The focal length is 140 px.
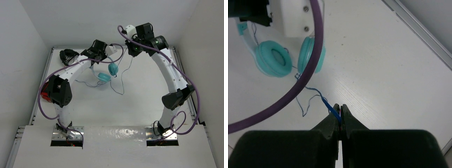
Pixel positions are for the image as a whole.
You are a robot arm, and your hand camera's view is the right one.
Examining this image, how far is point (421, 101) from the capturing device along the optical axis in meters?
0.495

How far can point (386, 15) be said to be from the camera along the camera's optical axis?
472mm

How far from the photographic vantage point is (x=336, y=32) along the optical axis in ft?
1.504

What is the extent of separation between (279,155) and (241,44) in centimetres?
52.3

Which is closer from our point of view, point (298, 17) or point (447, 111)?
point (298, 17)

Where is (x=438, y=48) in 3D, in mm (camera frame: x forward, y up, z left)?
(507, 137, -359)

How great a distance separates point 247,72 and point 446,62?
700 millimetres

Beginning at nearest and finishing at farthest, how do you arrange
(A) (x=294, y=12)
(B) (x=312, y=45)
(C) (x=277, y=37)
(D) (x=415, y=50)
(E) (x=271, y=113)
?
(E) (x=271, y=113) < (A) (x=294, y=12) < (B) (x=312, y=45) < (C) (x=277, y=37) < (D) (x=415, y=50)

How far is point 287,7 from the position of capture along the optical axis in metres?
0.133

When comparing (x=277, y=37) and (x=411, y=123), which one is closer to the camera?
(x=277, y=37)

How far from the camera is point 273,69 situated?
30.7 cm

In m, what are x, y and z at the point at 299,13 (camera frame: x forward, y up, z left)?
(0.139, 0.073, 0.043)

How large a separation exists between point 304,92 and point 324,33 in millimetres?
208

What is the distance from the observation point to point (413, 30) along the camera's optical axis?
0.493 meters

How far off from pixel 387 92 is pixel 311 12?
0.403 metres

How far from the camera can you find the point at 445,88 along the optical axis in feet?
1.651

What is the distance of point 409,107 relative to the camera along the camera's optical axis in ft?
1.613

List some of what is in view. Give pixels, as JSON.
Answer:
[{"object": "cable", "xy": [328, 104]}]
